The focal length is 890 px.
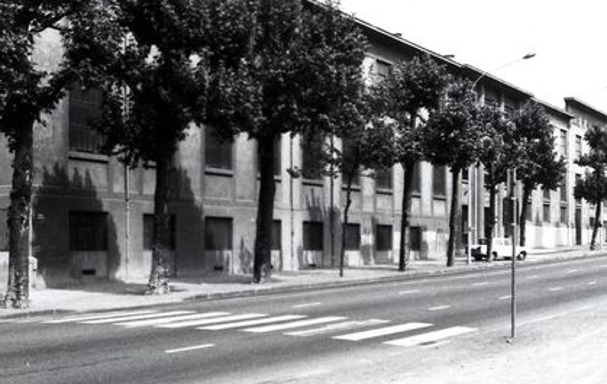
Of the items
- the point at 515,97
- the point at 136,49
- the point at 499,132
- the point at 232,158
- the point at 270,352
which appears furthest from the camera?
the point at 515,97

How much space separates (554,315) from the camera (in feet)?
62.7

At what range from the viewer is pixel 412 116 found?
42.0 meters

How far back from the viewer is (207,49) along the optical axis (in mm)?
25381

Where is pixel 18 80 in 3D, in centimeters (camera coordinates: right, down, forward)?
(-634, -248, 1929)

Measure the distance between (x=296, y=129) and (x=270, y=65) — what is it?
242 cm

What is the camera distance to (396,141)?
39.1 meters

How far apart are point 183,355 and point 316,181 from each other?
102 ft

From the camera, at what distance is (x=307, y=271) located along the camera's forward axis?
39650mm

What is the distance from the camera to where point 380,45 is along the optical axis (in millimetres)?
50036

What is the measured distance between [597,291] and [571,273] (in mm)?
12140

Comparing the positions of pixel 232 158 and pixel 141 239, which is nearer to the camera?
pixel 141 239

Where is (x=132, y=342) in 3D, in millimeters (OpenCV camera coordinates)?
(-2747, 2421, 14129)

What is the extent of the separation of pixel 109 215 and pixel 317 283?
25.2 feet

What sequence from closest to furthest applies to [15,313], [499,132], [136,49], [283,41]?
[15,313]
[136,49]
[283,41]
[499,132]

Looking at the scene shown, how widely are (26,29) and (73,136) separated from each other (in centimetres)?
941

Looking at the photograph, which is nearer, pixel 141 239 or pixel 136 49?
pixel 136 49

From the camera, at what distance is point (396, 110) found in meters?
40.0

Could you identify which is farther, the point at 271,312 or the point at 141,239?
the point at 141,239

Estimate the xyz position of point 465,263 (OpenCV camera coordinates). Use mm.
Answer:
(9086, 3984, 50776)

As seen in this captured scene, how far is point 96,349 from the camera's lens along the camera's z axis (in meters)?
13.2

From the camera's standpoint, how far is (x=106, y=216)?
29.7 m

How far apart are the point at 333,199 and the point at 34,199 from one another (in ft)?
68.2
